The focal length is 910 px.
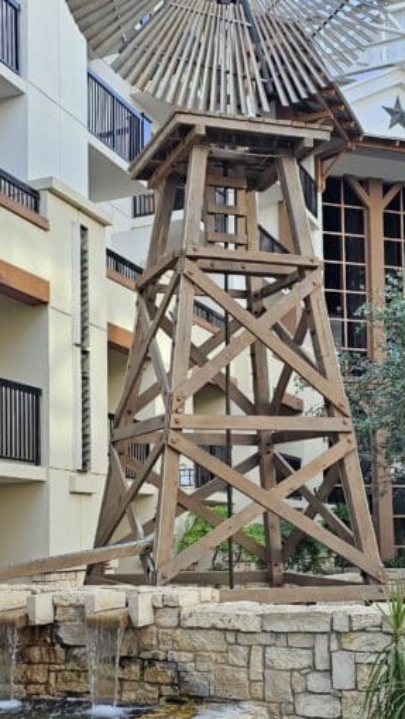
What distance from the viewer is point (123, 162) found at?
52.5ft

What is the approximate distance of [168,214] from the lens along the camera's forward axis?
366 inches

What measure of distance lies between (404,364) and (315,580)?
21.8ft

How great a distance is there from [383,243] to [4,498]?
15313 mm

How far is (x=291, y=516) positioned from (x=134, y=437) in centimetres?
166

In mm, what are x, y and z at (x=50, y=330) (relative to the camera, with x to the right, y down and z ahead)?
(-2074, -378, 12332)

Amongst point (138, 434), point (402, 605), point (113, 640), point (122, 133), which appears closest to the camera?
point (402, 605)

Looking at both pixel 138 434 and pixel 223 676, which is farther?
pixel 138 434

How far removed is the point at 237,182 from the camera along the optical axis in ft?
30.8

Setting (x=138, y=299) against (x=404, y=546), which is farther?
(x=404, y=546)

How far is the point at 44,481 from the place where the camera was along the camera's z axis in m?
11.9

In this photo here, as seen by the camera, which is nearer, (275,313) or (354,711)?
(354,711)

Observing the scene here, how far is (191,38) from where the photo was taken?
8865 millimetres

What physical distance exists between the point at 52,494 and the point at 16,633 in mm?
4976

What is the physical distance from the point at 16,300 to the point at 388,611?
7903 mm

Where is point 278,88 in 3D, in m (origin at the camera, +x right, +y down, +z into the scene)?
(0.72, -2.57, 9.11)

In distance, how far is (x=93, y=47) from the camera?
8.88 meters

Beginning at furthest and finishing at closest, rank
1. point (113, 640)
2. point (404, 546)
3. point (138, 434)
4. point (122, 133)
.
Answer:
point (404, 546)
point (122, 133)
point (138, 434)
point (113, 640)

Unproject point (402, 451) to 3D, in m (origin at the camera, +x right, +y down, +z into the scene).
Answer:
(3.28, 1.54, 14.96)

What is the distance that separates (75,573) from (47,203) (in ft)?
16.8

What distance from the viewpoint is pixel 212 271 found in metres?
8.92

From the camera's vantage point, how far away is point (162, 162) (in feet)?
30.2

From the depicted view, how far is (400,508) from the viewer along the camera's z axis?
22.9m
